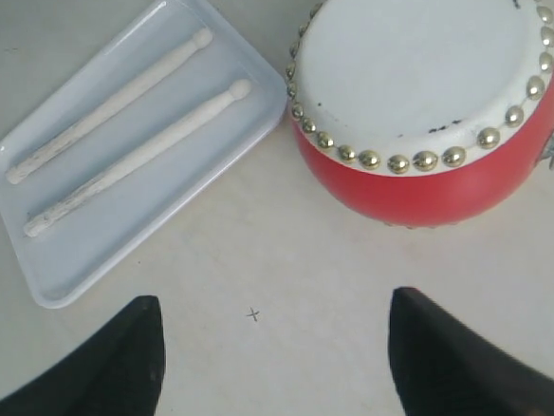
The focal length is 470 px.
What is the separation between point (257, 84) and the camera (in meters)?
0.367

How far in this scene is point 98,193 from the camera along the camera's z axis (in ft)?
1.283

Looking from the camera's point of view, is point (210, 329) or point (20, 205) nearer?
point (210, 329)

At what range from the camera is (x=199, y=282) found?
0.333m

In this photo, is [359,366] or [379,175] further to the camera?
[359,366]

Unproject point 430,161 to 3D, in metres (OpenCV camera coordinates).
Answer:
(0.065, -0.020, 0.200)

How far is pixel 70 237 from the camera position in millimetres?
387

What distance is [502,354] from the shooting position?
0.087 m

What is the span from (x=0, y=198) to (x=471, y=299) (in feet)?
1.312

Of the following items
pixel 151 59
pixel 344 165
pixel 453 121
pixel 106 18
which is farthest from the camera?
pixel 106 18

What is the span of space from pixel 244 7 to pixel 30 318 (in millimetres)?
311

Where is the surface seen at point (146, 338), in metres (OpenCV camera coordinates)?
(-0.029, 0.029, 0.106)

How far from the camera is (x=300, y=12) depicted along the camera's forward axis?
37.4 cm

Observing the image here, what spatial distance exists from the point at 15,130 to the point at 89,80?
0.087 meters

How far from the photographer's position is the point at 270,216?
329mm

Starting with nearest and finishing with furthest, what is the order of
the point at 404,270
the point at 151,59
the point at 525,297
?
the point at 525,297 → the point at 404,270 → the point at 151,59

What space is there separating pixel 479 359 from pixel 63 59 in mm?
483

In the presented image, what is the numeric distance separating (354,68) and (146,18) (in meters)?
0.286

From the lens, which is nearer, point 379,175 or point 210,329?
point 379,175

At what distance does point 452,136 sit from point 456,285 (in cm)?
11.2

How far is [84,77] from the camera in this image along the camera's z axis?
1.425ft

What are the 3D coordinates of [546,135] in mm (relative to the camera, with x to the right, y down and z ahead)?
(124, -33, 218)

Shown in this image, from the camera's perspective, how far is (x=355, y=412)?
27.2 cm
